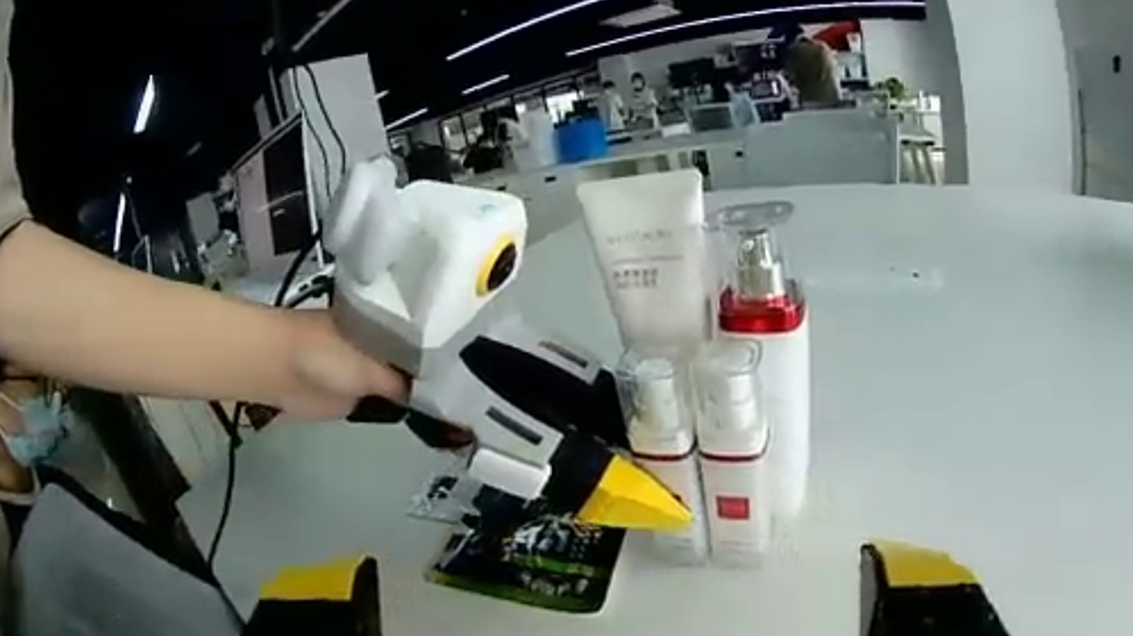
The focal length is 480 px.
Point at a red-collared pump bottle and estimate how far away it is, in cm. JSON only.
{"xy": [761, 291], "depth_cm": 19.5}
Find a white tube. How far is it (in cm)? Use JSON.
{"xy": [645, 221], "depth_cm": 20.8}
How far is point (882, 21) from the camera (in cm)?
382.5
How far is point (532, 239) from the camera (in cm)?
294.2
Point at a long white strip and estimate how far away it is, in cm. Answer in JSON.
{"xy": [873, 5], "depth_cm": 378.7}
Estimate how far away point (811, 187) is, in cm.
96.8
